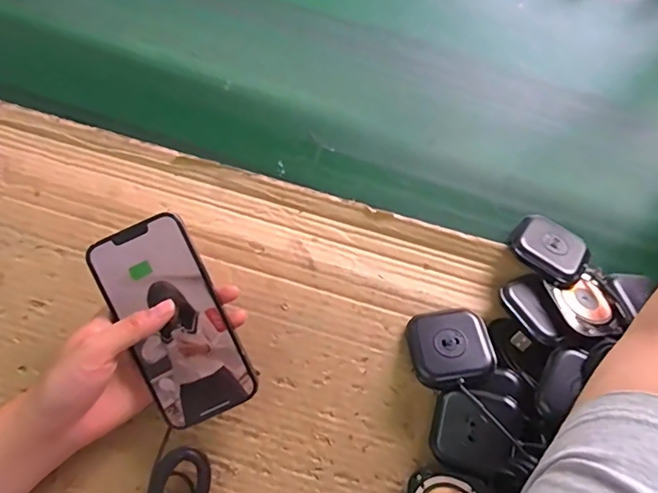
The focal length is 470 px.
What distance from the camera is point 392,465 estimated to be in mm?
355

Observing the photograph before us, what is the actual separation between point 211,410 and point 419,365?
0.508ft

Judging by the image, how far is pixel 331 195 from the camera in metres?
0.41

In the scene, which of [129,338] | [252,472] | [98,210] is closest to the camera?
[129,338]

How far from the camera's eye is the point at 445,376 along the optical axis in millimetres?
343

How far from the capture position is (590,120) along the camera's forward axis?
0.45 m

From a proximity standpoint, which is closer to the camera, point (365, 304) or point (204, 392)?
point (204, 392)

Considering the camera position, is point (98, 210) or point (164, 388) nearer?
point (164, 388)

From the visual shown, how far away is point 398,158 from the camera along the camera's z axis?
424 mm

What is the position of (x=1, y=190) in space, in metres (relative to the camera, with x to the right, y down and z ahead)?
(-0.277, -0.047, 0.399)

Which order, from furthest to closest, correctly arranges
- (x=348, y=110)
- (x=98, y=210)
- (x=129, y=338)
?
1. (x=348, y=110)
2. (x=98, y=210)
3. (x=129, y=338)

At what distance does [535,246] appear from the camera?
14.91 inches

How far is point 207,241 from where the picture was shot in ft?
1.26

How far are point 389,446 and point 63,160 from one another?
36.1cm

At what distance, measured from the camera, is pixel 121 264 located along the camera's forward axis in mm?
328

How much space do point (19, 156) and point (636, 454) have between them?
48.5cm

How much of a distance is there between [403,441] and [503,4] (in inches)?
16.52

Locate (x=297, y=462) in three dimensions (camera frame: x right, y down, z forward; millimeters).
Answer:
(-24, 162, 355)

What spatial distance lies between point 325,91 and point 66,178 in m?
0.24

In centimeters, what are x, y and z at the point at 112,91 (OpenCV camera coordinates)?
(-20.6, -14.7, 44.9)

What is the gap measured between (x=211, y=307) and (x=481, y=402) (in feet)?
0.66

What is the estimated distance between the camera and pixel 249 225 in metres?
0.40

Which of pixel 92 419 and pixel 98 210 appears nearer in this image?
pixel 92 419
